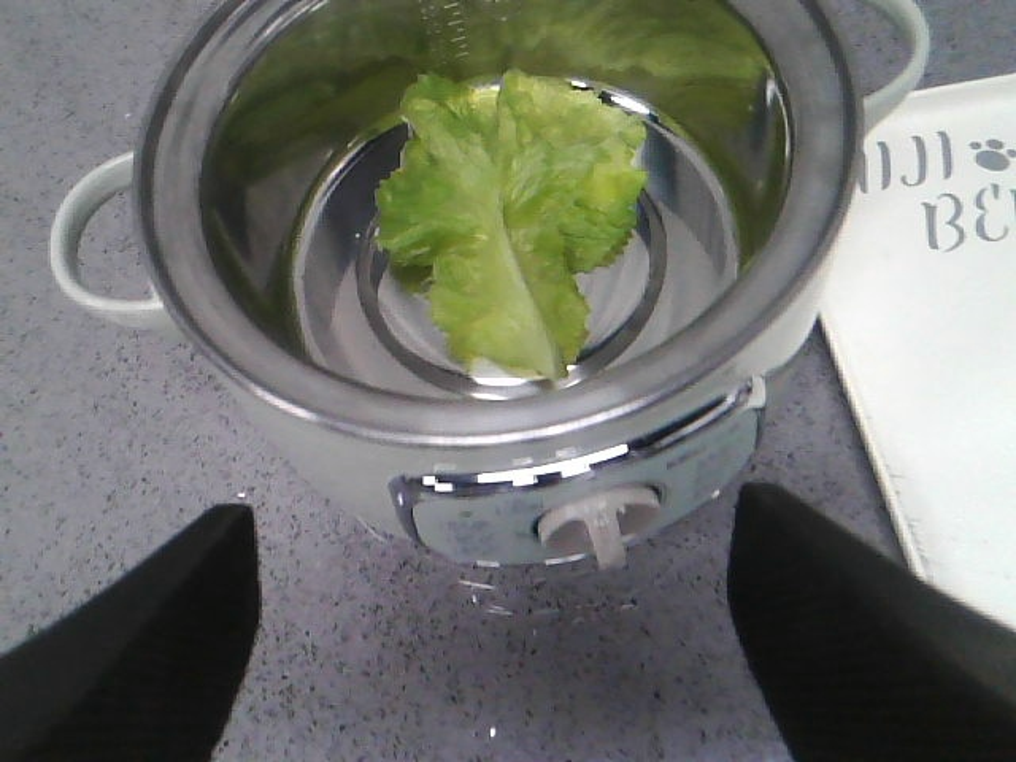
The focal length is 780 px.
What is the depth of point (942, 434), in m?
0.32
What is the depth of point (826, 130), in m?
0.24
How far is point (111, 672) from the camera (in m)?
0.07
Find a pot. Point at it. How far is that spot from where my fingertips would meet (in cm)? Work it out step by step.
Where the fingertips would meet: at (490, 543), depth ≈ 12.0 cm
Pot: at (273, 135), depth ≈ 31.8 cm
Ahead = object depth - fingertip depth = 31.8 - 12.0 = 19.8 cm
Right of the fingertips ≈ -8.7 cm
Down from the fingertips ≈ -11.6 cm
Straight-line distance = √(ahead² + right² + down²) = √(19.8² + (-8.7)² + (-11.6)²) = 24.5 cm
